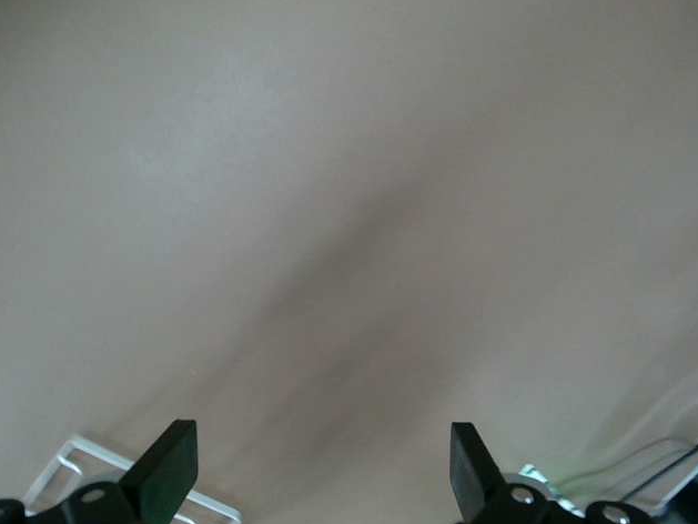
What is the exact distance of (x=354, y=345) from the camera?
54.0cm

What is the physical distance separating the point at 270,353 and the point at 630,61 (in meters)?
0.568

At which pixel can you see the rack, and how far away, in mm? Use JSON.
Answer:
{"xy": [76, 460], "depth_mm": 503}

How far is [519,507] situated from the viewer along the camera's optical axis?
0.319 feet

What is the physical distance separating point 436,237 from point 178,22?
0.359 metres

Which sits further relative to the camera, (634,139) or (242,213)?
(634,139)

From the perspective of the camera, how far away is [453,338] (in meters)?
0.564

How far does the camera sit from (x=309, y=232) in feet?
1.628

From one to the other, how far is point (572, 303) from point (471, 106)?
304mm

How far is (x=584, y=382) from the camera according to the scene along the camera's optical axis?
62.3cm

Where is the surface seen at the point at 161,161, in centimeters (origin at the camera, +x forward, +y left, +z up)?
(45.0, 19.6, 10.5)

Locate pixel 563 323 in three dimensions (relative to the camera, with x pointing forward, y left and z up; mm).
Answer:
(592, -298, -86)

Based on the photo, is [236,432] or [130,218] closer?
[130,218]

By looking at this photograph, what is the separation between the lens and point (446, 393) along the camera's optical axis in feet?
1.908

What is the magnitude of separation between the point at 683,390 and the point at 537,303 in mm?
318

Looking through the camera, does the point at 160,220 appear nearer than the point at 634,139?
Yes

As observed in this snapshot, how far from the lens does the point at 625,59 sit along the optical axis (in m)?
0.521

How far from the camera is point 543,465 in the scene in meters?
0.644
